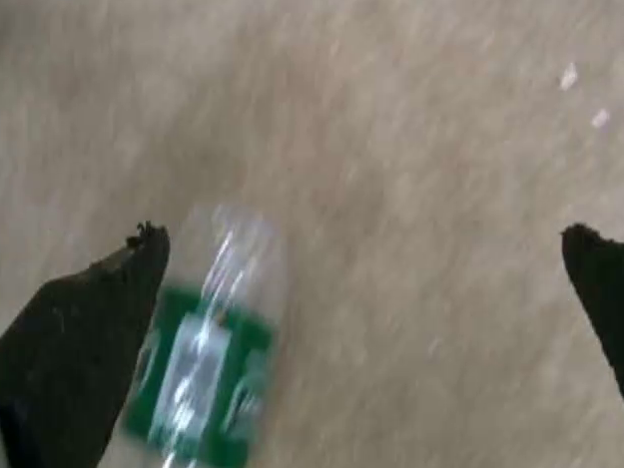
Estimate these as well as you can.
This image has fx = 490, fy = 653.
I'd like to know the distance between the bottle @ (x=199, y=384) and the spot at (x=196, y=132). Report lengths in cm.

14 centimetres

I'd like the distance from the camera to the bottle @ (x=199, y=384). Report lengths in cm.

21 centimetres

What depth would a depth sensor at the camera report for the spot at (x=157, y=94) in cm?

32 centimetres

Say which is nearer to the lens: the spot at (x=617, y=126) or the spot at (x=490, y=427).

The spot at (x=490, y=427)

The spot at (x=490, y=427) from the spot at (x=617, y=126), distance in cm?

19 centimetres

Can you estimate how far the spot at (x=232, y=133) is from the spot at (x=512, y=54) in cm?

20 centimetres

The spot at (x=156, y=142) from the spot at (x=157, y=94), distance in cm?

3 centimetres

